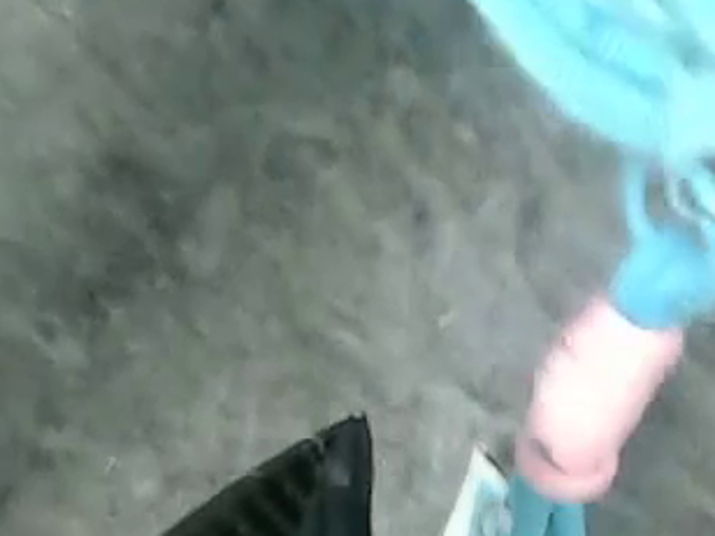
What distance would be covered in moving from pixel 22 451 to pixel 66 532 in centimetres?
1.7

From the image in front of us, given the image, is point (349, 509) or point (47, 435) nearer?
point (349, 509)

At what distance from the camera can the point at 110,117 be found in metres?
0.20

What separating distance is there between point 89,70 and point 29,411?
2.51 inches

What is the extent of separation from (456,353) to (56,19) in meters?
0.10

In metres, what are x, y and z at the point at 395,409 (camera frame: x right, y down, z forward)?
(0.007, 0.027, 0.197)

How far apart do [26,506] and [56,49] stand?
8.4cm

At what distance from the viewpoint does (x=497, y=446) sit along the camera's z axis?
0.20 meters

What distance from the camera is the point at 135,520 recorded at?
0.20 meters

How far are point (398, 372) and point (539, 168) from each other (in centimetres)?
4.8

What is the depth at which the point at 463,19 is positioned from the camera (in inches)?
7.88

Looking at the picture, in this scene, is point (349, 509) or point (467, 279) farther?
point (467, 279)

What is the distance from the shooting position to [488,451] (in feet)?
0.65

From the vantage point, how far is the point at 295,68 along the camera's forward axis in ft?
0.66

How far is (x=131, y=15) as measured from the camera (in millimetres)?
201

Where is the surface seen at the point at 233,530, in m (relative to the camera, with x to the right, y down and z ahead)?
(-0.013, 0.027, 0.109)

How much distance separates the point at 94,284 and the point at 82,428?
27mm

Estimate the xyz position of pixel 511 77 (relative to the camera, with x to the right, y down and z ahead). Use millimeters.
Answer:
(30, -37, 200)

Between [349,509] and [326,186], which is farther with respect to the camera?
[326,186]

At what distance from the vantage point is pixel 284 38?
20.0 cm

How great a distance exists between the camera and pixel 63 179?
200mm
